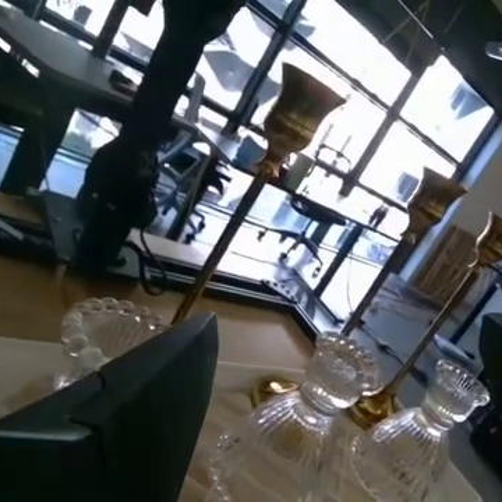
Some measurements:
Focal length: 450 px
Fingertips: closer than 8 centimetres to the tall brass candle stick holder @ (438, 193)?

no

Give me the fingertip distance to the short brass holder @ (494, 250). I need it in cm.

26.1 centimetres

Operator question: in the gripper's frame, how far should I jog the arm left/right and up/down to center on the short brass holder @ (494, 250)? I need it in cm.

12.3 centimetres right / 6.3 centimetres down

